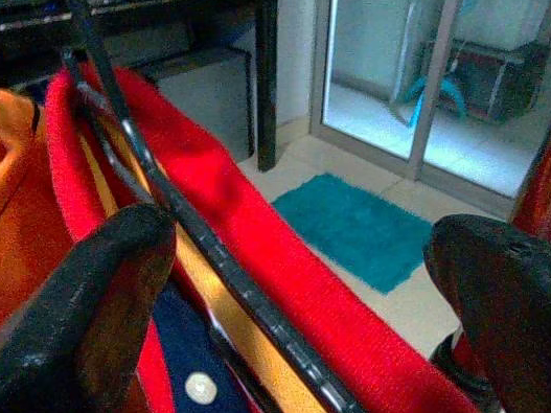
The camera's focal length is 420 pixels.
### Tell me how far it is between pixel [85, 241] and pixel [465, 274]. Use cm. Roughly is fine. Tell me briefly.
8cm

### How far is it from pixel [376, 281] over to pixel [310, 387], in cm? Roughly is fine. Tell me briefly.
~100cm

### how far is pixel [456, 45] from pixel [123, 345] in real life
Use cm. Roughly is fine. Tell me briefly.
Estimated: 128cm.

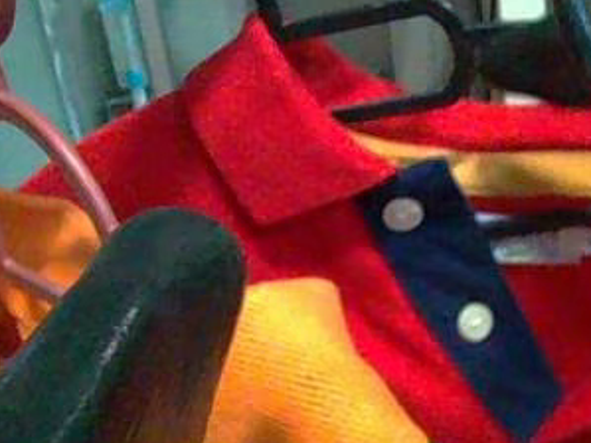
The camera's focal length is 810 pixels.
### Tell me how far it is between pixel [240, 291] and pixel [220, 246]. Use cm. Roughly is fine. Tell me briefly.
1cm

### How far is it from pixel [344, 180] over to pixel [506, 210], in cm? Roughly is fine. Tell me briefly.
~5cm

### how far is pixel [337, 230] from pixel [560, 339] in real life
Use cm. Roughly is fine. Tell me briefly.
Estimated: 8cm.

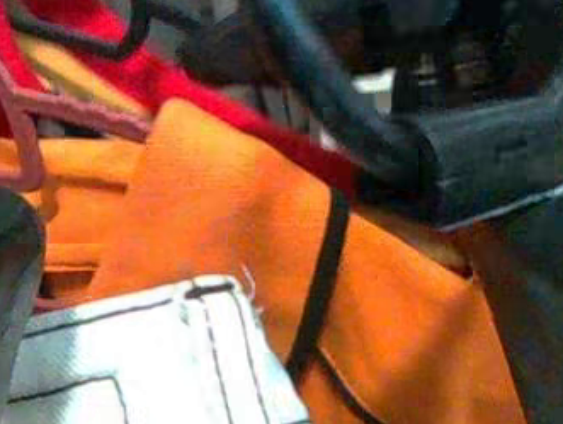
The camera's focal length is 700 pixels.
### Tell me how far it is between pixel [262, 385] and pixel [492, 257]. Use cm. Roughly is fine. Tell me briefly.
5cm

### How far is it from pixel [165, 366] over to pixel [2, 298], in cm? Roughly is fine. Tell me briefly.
~4cm

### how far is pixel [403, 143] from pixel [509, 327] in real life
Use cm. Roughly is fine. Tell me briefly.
Estimated: 3cm.

